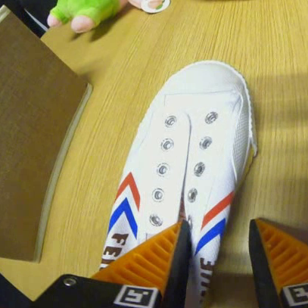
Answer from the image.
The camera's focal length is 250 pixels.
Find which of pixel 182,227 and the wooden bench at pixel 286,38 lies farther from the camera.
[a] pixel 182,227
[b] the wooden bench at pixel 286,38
b

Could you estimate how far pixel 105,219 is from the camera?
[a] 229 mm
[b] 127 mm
a

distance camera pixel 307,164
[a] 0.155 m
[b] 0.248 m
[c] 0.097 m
a

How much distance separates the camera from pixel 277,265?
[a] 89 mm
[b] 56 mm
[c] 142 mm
a

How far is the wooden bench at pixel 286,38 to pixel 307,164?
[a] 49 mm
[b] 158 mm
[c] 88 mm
b

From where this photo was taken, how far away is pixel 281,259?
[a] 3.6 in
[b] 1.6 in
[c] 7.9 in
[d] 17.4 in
a

